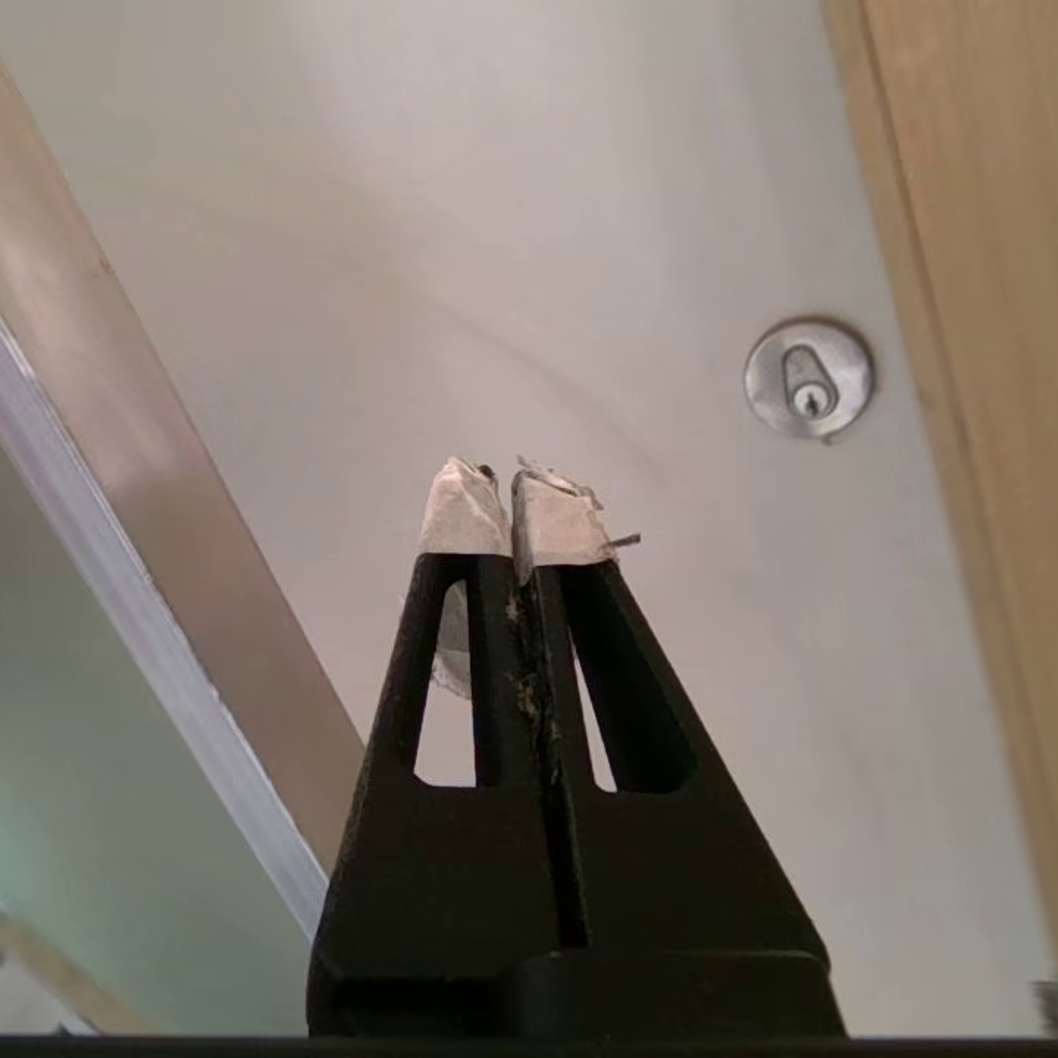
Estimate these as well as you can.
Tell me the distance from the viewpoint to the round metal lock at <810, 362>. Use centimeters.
Approximately 36.3 centimeters.

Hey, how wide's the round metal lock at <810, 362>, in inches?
Approximately 1.8 inches.

